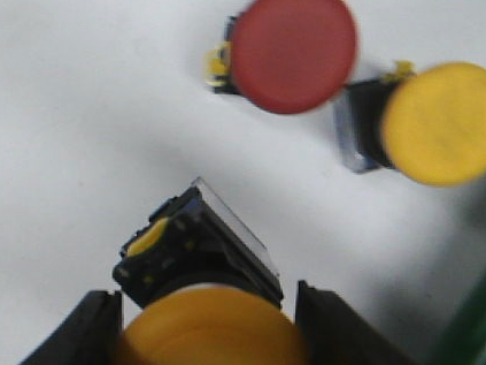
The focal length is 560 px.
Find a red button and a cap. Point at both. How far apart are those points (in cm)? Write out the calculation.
Red button: at (293, 39), depth ≈ 16.5 cm
Cap: at (447, 120), depth ≈ 16.9 cm
Difference across the image ≈ 5.1 cm
Depth difference = 16.9 - 16.5 = 0.4 cm
Straight-line distance = √(difference across the image² + depth difference²) = √(5.1² + 0.4²) = 5.1 cm
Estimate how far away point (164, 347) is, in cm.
10.2
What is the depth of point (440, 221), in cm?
25.2
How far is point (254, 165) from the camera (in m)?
0.245
